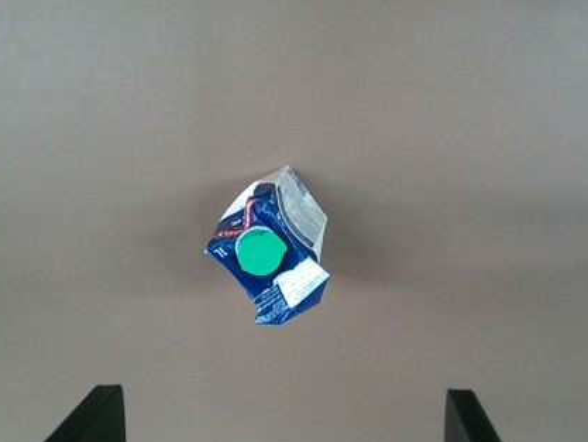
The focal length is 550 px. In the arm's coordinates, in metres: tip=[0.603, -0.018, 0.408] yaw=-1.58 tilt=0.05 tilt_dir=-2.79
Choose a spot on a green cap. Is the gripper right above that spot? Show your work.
Green cap: at (261, 247)
Spot straight below the gripper: (304, 211)
Error right in the image ≈ -0.029 m
Error up in the image ≈ -0.004 m
Image right, in the arm's axes = (cos(yaw), sin(yaw)) = (cos(-1.58), sin(-1.58)) = (-0.009, -1.000)
Image up, in the arm's axes = (-sin(yaw), cos(yaw)) = (1.000, -0.009)
Move = error right · image right + error up · image up = -0.029 · (-0.009, -1.000) + (-0.004) · (1.000, -0.009) = (-0.004, 0.029) m
Target = tip + move = (0.603, -0.018) + (-0.004, 0.029) = (0.599, 0.011) m
Length of the move = √((-0.004)² + 0.029²) = 0.029 m
Lined up (within 0.02 m)? 0.029 ≥ 0.02, so no
